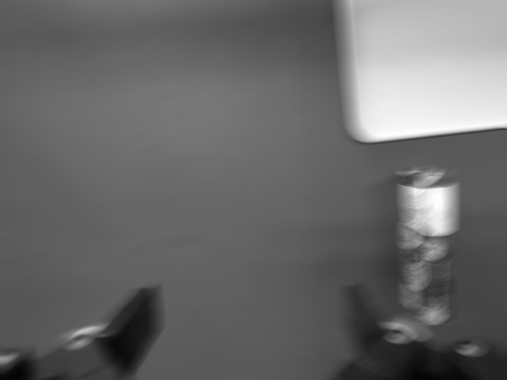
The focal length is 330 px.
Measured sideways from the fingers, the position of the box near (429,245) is 252 mm to the right.
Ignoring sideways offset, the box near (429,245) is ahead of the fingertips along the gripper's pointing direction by 320 mm.
